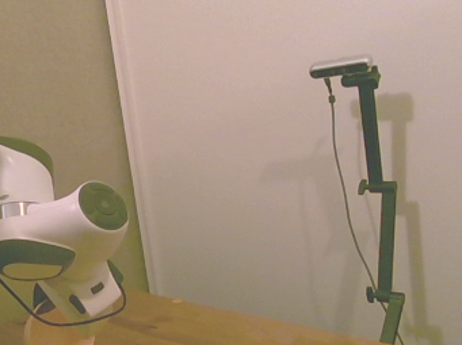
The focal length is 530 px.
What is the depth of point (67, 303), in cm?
79.0
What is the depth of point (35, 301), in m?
0.875
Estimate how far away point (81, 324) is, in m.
0.787
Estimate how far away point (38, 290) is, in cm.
85.0
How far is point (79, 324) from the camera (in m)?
0.793
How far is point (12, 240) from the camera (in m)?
0.608
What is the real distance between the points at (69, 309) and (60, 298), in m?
0.022
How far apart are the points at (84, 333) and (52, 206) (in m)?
0.245
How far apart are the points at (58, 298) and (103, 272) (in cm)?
9.3
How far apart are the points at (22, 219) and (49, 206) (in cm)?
3.5
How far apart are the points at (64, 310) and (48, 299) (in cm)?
5.1
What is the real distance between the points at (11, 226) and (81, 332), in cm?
25.0
